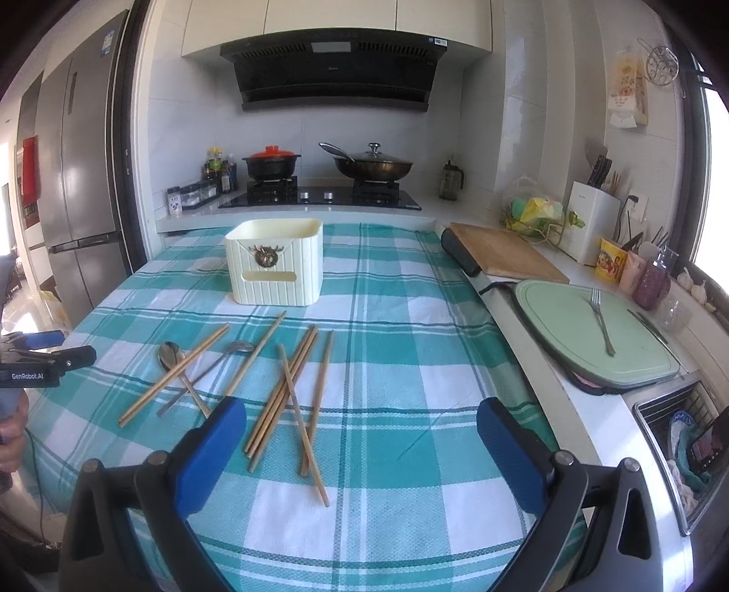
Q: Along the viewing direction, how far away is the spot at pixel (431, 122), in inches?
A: 43.9 in
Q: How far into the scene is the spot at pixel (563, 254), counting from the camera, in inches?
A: 27.8 in
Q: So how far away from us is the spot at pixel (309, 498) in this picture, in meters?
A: 0.214 m
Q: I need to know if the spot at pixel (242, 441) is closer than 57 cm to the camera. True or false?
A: True
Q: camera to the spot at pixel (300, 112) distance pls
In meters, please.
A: 1.092 m
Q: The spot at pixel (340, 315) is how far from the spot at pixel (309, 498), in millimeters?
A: 301 mm
